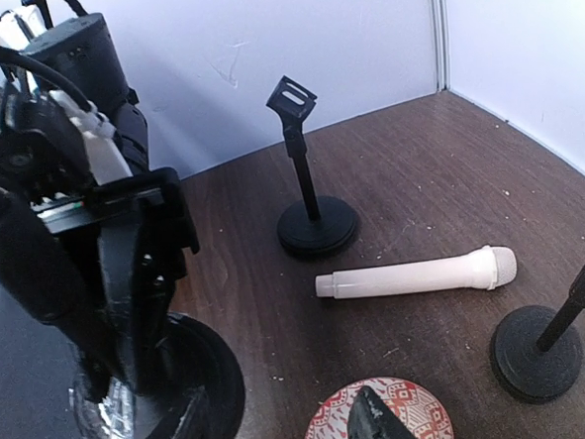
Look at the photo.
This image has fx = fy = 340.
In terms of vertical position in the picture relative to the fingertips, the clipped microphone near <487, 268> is further up.
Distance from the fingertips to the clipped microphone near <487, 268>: 0.311 meters.
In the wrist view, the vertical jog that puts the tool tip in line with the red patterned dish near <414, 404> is 0.149 meters down.
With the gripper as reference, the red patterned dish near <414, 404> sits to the right.
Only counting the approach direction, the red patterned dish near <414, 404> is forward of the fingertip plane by 0.095 meters.
